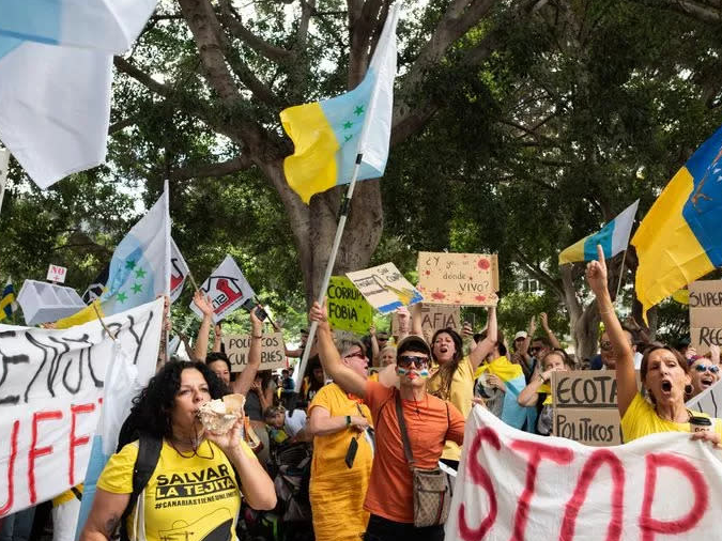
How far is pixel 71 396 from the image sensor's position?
15.0 ft

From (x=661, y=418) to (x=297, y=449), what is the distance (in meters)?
4.09

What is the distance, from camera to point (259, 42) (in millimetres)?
14421

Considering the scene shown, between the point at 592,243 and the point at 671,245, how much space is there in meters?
5.38

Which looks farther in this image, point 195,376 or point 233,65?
point 233,65

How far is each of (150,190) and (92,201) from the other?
578 centimetres

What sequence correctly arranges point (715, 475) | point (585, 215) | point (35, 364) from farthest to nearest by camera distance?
point (585, 215)
point (35, 364)
point (715, 475)

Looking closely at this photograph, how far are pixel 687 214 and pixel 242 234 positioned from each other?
53.6 ft

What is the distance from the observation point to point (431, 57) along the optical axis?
40.8 feet

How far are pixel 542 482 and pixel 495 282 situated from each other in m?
5.52

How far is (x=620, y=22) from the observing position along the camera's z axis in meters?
13.4

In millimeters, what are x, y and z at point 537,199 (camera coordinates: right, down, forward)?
(3380, -1362, 18520)

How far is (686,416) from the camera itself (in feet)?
12.8

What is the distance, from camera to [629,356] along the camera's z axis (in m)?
3.94

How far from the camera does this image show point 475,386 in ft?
24.9

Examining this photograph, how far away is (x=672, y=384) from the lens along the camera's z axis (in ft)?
12.6

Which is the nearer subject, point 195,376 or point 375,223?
point 195,376

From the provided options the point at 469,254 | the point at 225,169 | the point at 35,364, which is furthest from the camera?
the point at 225,169

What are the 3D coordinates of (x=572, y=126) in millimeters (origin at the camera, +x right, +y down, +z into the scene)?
(2781, -1889, 12698)

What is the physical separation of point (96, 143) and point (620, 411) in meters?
2.56

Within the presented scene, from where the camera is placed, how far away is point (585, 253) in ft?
35.0

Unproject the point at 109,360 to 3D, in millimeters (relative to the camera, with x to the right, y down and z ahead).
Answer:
(-1207, 434, 4649)

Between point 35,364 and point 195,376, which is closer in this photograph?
point 195,376
